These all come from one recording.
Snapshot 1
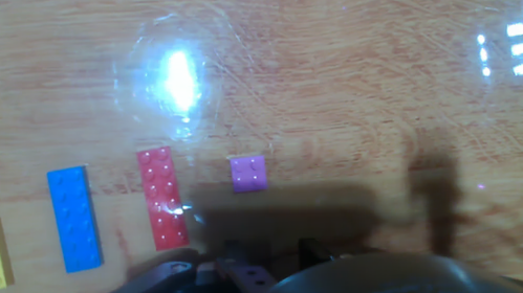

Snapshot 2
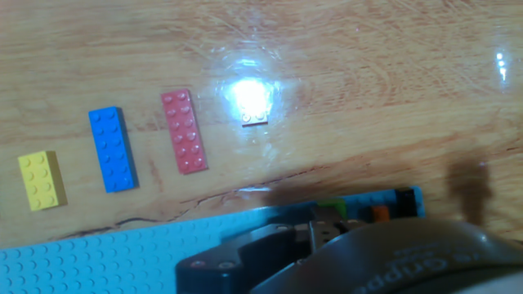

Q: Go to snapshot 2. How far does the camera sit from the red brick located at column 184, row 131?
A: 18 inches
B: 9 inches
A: B
